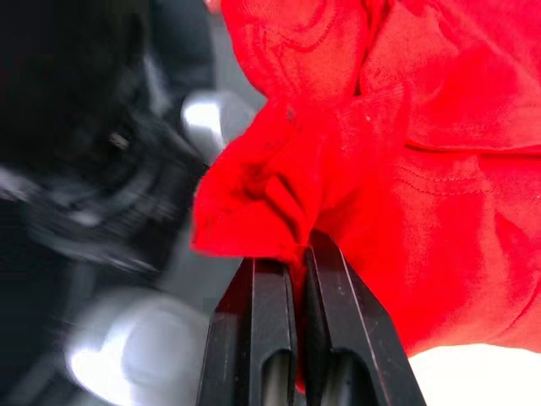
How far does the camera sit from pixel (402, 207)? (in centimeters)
9.8 cm
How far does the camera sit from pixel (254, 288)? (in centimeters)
6.6 cm
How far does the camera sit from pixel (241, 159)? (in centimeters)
7.9 cm
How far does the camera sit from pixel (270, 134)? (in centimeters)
8.1 cm
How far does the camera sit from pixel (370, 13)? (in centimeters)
11.4 cm
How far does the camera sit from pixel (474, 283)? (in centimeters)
9.6 cm
